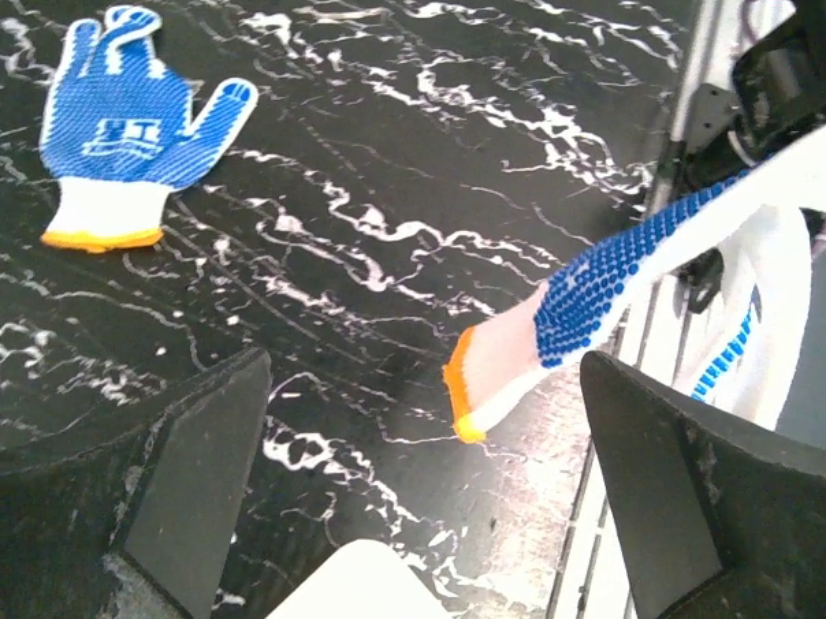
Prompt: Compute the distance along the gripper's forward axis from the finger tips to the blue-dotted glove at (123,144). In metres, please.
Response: 0.248 m

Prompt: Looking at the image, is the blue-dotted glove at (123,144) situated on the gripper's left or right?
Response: left

